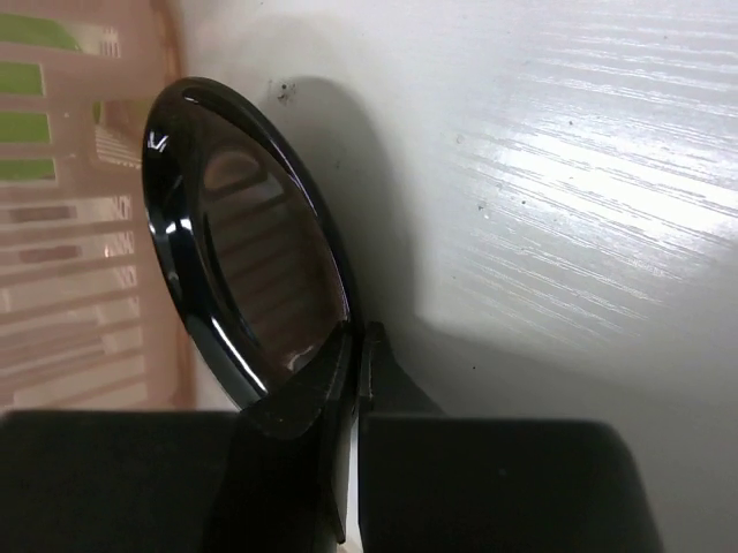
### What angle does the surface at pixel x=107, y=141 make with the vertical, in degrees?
Approximately 13 degrees.

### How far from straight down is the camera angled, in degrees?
Approximately 54 degrees.

